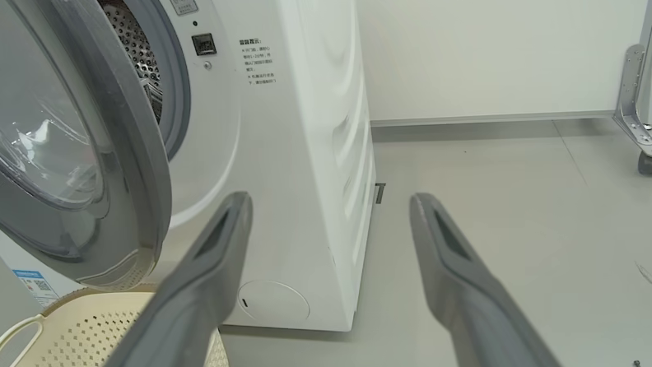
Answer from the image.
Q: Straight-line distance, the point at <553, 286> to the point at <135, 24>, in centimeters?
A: 71.5 centimeters
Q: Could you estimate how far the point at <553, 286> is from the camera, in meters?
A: 0.676 meters
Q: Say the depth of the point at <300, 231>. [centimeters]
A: 52.0 centimeters
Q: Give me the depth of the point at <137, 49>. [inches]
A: 17.9 inches
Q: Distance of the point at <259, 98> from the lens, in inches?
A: 16.7 inches
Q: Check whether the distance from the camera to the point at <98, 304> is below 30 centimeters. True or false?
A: false
